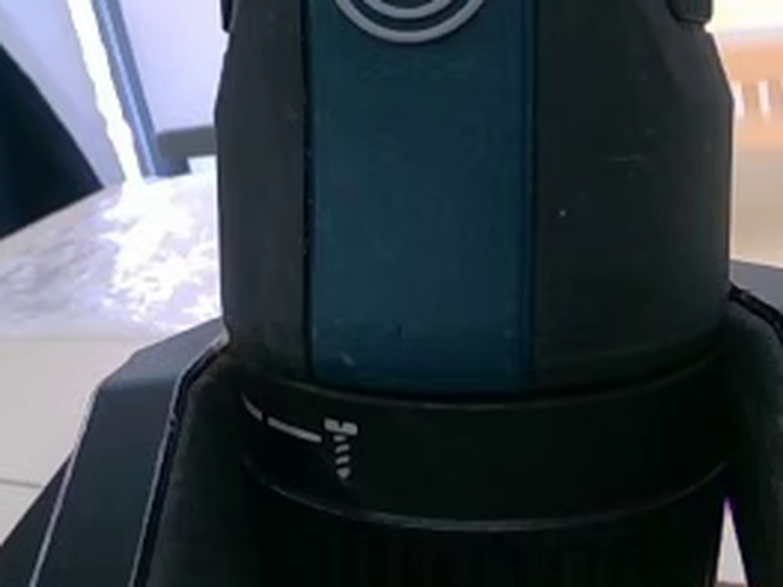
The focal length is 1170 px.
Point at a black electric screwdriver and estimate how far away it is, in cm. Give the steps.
Location: (474, 108)
Opposite edges: (222, 194), (728, 185)
Apparent size = √((728 − 222)² + (194 − 185)²) = 506 px
True size ≈ 3.5 cm
Distance = focal length × true size / apparent size = 1170 × 3.5 / 506 = 8.1 cm
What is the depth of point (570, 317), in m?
0.076
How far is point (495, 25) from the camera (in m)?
0.074
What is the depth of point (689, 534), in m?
0.084
